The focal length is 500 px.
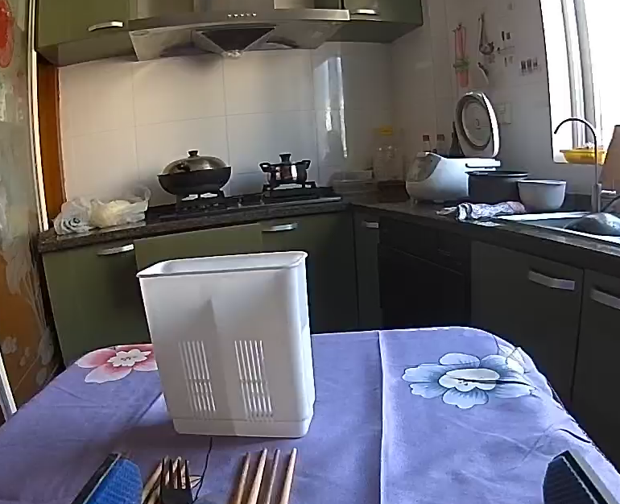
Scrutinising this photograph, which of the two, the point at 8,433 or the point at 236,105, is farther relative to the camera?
the point at 236,105

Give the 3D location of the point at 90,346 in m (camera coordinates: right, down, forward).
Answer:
(-0.898, 0.359, 1.856)

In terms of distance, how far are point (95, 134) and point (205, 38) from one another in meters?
0.717

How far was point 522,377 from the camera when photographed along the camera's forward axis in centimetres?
48.6

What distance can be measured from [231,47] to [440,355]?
1.983 meters

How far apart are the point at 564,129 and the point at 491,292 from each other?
0.854 metres

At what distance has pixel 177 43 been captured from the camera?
2.127 metres

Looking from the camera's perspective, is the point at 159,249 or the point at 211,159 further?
the point at 211,159

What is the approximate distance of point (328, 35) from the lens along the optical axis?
7.361 ft

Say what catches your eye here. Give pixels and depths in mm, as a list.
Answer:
- white utensil holder (231, 345): 408 mm

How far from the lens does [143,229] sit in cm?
183.3

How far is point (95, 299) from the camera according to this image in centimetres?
182.6

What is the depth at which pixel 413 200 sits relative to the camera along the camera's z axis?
6.028 feet

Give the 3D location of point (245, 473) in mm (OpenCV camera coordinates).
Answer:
(-53, 176, 367)

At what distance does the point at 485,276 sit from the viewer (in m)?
1.135

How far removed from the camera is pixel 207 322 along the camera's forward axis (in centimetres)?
40.7

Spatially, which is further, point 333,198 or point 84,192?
point 84,192

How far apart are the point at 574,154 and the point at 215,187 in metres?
1.431
